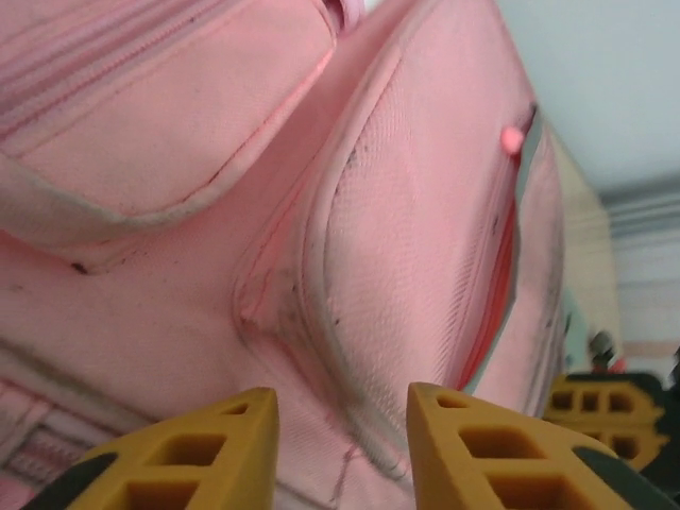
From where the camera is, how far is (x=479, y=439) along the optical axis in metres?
0.07

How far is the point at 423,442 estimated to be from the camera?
7.8 cm

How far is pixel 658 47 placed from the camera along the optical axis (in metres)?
0.52

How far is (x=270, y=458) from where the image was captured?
0.09 metres

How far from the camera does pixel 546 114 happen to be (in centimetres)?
65.6

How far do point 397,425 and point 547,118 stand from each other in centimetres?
68.2

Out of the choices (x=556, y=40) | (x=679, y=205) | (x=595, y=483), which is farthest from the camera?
(x=679, y=205)

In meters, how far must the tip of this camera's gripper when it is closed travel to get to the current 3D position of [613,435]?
0.15

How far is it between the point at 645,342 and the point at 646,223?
222 millimetres

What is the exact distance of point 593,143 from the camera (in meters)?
0.71

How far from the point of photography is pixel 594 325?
0.57m

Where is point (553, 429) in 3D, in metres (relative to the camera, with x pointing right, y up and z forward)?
(0.037, -0.030, 0.069)

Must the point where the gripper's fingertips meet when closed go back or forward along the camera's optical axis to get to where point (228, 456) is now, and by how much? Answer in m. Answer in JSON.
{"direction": "back", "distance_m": 0.030}

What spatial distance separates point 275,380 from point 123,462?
79mm

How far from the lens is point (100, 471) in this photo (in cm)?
6.1

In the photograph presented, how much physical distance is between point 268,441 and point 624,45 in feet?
2.17

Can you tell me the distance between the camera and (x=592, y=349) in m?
0.54

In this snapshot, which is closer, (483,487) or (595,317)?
(483,487)

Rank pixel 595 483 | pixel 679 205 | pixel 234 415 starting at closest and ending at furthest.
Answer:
1. pixel 595 483
2. pixel 234 415
3. pixel 679 205

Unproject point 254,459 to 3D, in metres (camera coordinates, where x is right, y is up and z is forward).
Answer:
(-0.014, -0.037, 0.073)

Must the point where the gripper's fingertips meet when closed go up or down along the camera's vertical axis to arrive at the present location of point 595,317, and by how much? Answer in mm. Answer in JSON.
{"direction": "down", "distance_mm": 58}

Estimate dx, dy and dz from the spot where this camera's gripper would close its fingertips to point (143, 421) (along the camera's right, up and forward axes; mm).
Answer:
(-54, -13, 20)

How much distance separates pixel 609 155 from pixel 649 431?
0.71 meters

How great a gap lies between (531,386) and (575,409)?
0.95 inches

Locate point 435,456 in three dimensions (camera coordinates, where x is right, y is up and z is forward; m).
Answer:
(0.017, -0.035, 0.070)

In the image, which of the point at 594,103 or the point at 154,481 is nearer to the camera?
the point at 154,481

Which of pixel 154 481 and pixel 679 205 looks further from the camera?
pixel 679 205
